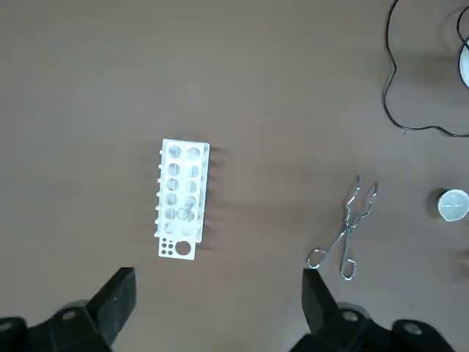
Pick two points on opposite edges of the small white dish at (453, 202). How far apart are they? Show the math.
Actual size ~ 6.7 cm
Edge pixels: (453, 189), (453, 221)
Apparent size = 221 - 189 = 32 px
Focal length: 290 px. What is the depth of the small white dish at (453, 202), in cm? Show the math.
Distance from the camera = focal length * actual size / apparent size = 290 * 6.7 / 32 = 60.7 cm
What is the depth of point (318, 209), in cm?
62.1
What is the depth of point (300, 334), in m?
0.669
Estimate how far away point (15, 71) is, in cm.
59.4
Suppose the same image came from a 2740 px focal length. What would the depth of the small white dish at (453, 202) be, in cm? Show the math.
Distance from the camera = focal length * actual size / apparent size = 2740 * 6.7 / 32 = 573.7 cm
